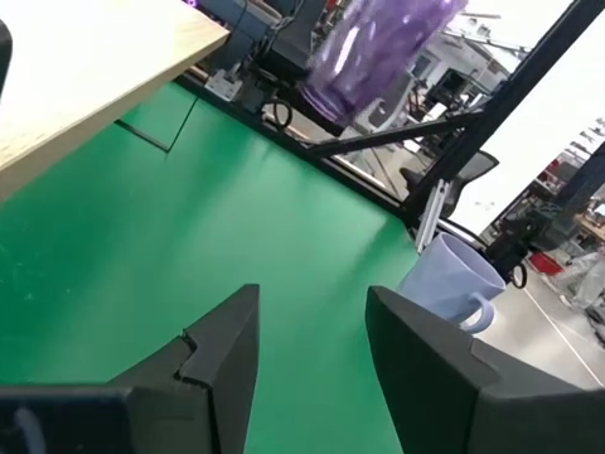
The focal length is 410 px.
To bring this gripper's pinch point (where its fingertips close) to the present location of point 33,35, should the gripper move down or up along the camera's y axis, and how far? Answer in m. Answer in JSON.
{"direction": "up", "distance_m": 0.088}

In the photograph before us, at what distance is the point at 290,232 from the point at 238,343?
0.421 metres

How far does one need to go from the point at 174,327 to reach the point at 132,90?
0.177 meters

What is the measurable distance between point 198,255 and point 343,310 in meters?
0.162

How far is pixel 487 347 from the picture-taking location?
71mm

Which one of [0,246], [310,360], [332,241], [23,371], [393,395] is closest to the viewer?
[393,395]

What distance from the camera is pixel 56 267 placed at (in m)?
0.260

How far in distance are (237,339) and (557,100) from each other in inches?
179.13

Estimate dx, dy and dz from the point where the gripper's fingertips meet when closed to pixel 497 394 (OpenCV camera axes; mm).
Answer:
(23, 3, -53)

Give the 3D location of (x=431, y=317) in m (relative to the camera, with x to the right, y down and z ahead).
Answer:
(0.027, 0.019, 0.086)

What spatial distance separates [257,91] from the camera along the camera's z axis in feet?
2.349

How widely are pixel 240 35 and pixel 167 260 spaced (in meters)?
0.505

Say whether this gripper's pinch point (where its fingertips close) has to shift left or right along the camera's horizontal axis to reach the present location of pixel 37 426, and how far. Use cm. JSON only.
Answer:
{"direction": "left", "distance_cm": 2.7}

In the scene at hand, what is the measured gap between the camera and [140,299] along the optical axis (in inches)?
11.10

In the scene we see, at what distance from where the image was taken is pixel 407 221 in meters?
0.791

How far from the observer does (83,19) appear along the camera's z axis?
184 millimetres

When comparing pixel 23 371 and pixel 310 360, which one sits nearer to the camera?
pixel 23 371

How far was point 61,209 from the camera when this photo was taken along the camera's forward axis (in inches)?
11.99

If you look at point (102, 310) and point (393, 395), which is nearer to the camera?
point (393, 395)

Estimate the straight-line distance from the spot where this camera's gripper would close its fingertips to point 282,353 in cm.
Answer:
23.1

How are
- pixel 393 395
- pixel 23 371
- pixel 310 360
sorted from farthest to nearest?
pixel 310 360 > pixel 23 371 > pixel 393 395

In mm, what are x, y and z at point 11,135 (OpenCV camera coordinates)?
(-69, -22, 92)

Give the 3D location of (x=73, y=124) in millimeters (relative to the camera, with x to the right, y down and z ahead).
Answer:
(-65, -29, 112)

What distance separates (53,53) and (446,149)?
72.1 centimetres

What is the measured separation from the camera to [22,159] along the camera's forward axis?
0.292ft

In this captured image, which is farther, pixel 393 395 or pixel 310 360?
pixel 310 360

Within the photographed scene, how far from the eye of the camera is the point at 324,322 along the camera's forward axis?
388mm
